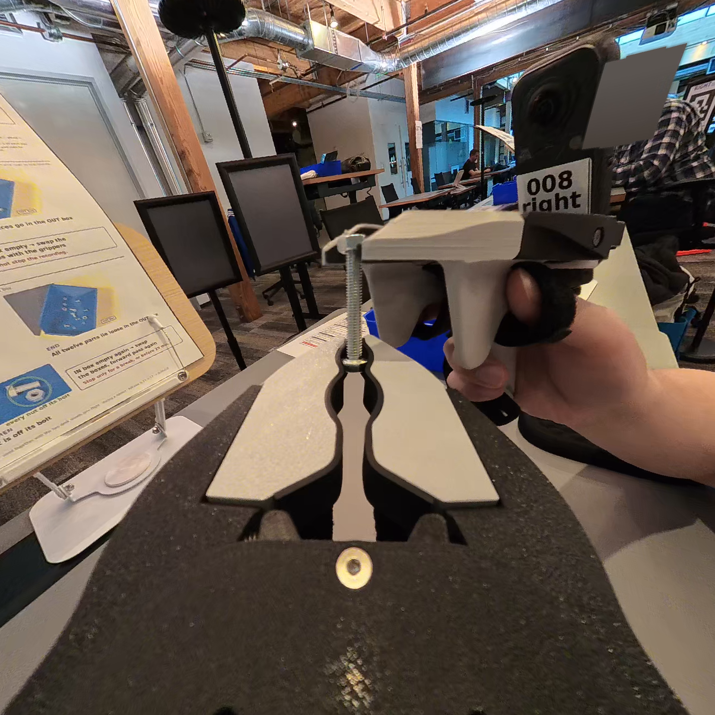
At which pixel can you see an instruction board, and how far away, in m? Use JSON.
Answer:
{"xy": [77, 309], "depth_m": 0.358}

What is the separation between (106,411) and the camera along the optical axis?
1.178 feet

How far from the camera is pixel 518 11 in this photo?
3.968 meters

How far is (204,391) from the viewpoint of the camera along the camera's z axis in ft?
6.921

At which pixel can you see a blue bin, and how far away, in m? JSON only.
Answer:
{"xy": [419, 350], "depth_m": 0.551}

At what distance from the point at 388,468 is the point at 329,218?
1310mm

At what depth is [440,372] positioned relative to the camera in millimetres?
553

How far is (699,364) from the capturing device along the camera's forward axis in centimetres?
149.4

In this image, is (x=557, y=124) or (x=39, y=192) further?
(x=39, y=192)

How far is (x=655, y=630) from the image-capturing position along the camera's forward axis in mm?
223

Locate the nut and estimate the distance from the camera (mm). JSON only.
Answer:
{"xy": [354, 364], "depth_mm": 112}

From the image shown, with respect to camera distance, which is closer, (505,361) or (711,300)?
(505,361)

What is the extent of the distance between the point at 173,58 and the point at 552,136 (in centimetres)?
446.4

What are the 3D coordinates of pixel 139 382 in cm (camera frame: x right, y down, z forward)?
(-28.0, 3.2, 38.6)

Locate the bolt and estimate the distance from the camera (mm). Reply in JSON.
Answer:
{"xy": [354, 299], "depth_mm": 103}

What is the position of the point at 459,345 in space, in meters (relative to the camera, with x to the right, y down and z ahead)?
(0.041, -0.005, 0.119)

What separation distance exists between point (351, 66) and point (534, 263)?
6.207 m

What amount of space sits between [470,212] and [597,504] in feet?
1.157

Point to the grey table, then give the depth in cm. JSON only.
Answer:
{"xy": [638, 572], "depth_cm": 25.4}

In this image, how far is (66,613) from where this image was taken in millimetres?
302

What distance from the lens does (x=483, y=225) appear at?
0.323ft

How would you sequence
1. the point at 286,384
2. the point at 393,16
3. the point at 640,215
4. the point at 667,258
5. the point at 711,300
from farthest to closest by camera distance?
the point at 393,16, the point at 640,215, the point at 711,300, the point at 667,258, the point at 286,384
